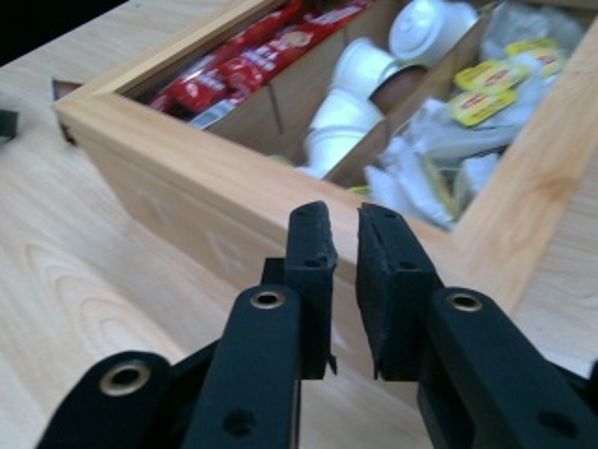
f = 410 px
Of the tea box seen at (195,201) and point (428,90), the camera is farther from point (428,90).
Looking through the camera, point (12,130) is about 14.6 inches away.
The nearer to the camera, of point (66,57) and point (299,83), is point (299,83).
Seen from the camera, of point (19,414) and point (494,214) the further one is point (19,414).
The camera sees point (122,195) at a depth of 9.9 inches.
